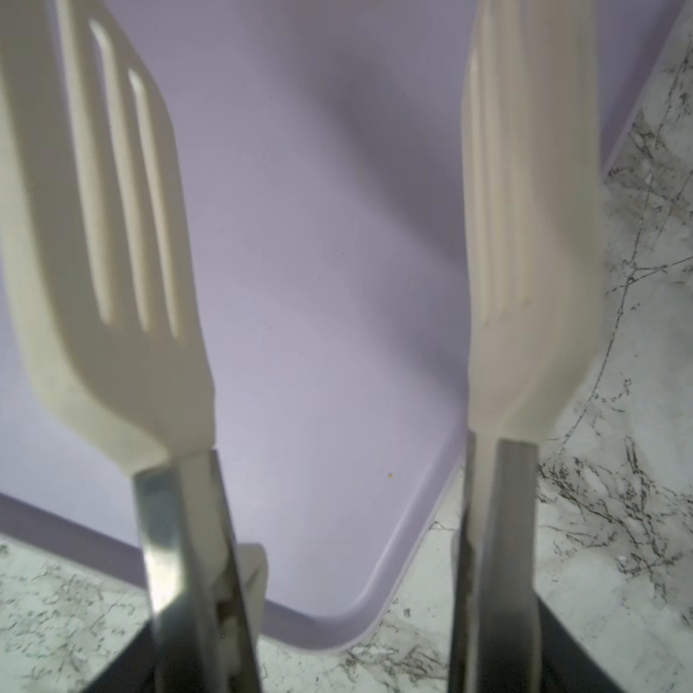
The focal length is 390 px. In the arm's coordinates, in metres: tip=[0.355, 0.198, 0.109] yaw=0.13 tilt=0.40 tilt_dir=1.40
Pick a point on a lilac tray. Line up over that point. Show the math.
Lilac tray: pixel (312, 92)
Where the gripper would land: (337, 431)
Gap right in the image ~ -0.011 m
Gap up in the image ~ 0.142 m
Image right, in the arm's axes = (cos(yaw), sin(yaw)) = (cos(0.13), sin(0.13)) = (0.992, 0.130)
Image up, in the arm's axes = (-sin(yaw), cos(yaw)) = (-0.130, 0.992)
Move = gap right * image right + gap up * image up = -0.011 * (0.992, 0.130) + 0.142 * (-0.130, 0.992) = (-0.029, 0.139) m
Goal = tip + move = (0.355, 0.198) + (-0.029, 0.139) = (0.326, 0.337) m
Distance to move = sqrt((-0.029)**2 + 0.139**2) = 0.142 m
Already lined up (within 0.02 m)? 0.142 >= 0.02, so no
